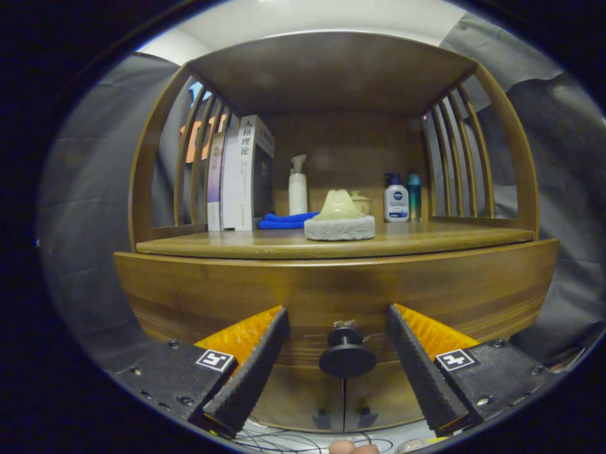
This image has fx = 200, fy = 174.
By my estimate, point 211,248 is 178 mm from the camera.
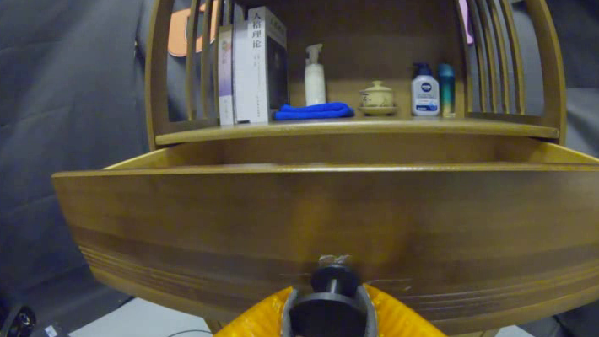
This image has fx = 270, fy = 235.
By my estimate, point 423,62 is 545 mm from the camera.
